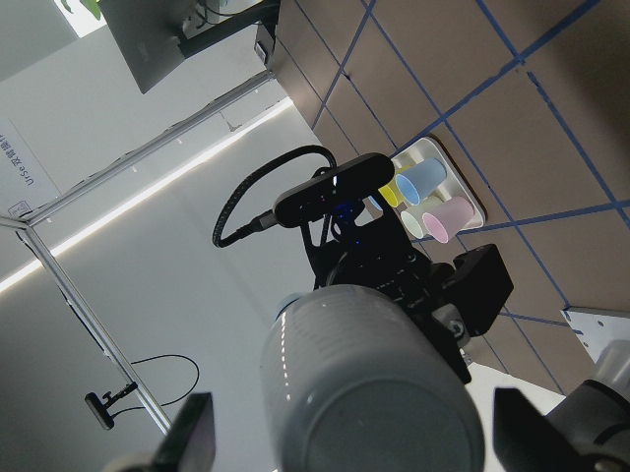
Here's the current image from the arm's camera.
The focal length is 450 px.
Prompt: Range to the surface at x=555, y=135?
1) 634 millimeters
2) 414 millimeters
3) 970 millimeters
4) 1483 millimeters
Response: 1

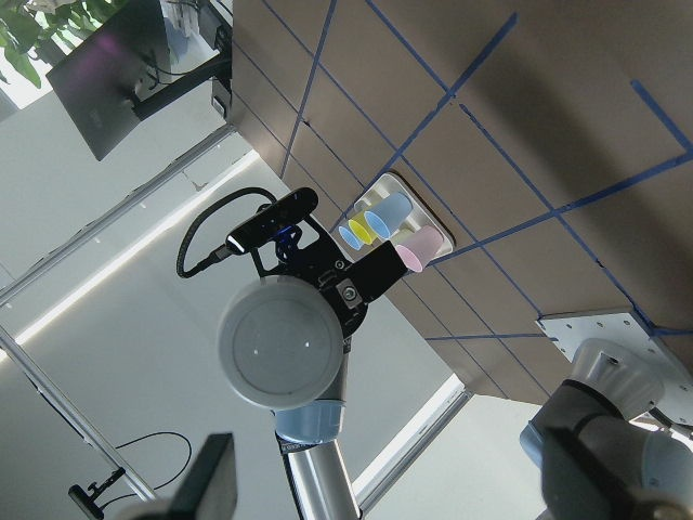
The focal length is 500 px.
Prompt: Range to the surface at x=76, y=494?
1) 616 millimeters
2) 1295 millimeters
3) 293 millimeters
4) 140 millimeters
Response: 2

